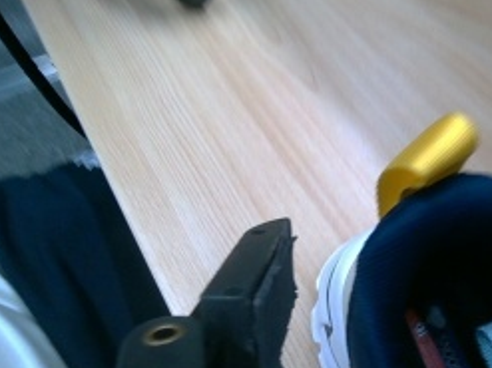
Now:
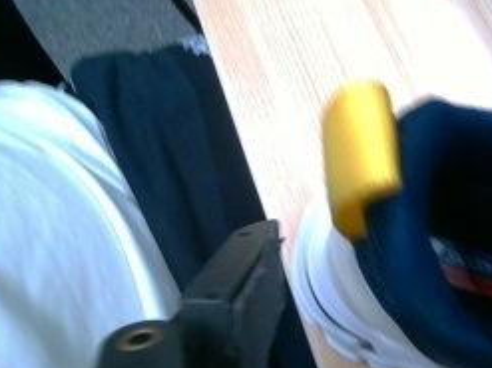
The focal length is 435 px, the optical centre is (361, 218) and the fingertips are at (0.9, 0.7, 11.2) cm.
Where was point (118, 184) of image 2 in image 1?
[15, 305]
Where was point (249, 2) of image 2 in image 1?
[136, 117]
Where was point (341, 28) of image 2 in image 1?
[227, 131]
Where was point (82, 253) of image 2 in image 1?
out of view
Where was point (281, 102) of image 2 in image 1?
[176, 203]
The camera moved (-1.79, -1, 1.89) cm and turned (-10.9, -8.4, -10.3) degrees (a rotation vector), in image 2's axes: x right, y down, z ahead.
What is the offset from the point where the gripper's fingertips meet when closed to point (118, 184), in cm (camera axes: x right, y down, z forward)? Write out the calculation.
Match in image 1: (15, 305)
Lens distortion: small, but the parallax is too slight for a reliable depth
Depth ≈ 22.4 cm
Right of the camera = (x - centre x) * depth / focal length = (118 - 361) * 22.4 / 435 = -12.5 cm
Down from the camera = (y - centre y) * depth / focal length = (184 - 218) * 22.4 / 435 = -1.8 cm
From the fingertips = (right, down, depth) - fingertips = (-12.5, -1.8, 22.4) - (0.9, 0.7, 11.2) = (-13.4, -2.5, 11.2) cm
Between the fingers? no
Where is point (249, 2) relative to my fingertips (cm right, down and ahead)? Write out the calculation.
Match in image 1: (136, 117)
Lens distortion: small, but the parallax is too slight for a reliable depth
Depth ≈ 23.2 cm
Right of the camera = (x - centre x) * depth / focal length = (249 - 361) * 23.2 / 435 = -6.0 cm
Down from the camera = (y - centre y) * depth / focal length = (2 - 218) * 23.2 / 435 = -11.5 cm
From the fingertips = (right, down, depth) - fingertips = (-6.0, -11.5, 23.2) - (0.9, 0.7, 11.2) = (-6.9, -12.2, 12.0) cm
Between the fingers? no
